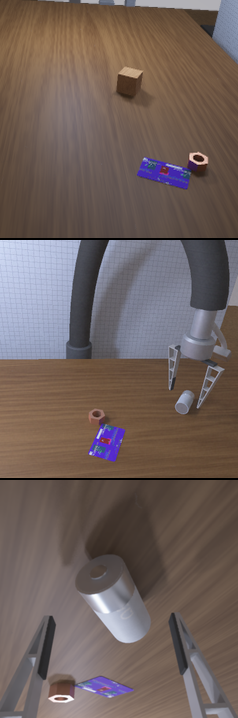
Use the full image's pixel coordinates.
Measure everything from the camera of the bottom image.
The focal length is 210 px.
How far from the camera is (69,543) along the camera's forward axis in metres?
0.128

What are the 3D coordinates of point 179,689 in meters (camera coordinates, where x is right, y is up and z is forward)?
(0.103, -0.154, 0.357)

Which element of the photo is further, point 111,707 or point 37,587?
point 111,707

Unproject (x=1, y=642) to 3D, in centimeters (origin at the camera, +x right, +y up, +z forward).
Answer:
(-11.8, -4.3, 21.0)

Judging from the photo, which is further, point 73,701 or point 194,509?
point 73,701

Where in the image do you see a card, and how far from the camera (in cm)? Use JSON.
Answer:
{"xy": [104, 686], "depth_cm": 32.4}

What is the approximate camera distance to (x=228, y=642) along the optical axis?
237 millimetres

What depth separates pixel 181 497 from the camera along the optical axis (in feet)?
0.363

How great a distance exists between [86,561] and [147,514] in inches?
1.94

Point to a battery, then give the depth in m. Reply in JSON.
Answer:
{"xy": [114, 597], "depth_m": 0.120}

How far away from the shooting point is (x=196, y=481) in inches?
4.13

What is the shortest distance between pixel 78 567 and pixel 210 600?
0.375ft

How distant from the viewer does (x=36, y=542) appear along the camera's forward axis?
0.414 ft

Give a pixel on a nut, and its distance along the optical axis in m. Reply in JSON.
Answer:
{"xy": [61, 692], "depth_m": 0.296}

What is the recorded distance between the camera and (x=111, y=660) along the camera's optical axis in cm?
25.6

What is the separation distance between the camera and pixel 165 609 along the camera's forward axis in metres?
0.184

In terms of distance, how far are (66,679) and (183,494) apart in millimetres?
272

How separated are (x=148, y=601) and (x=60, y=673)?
0.568 feet

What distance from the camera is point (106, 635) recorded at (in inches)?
8.33
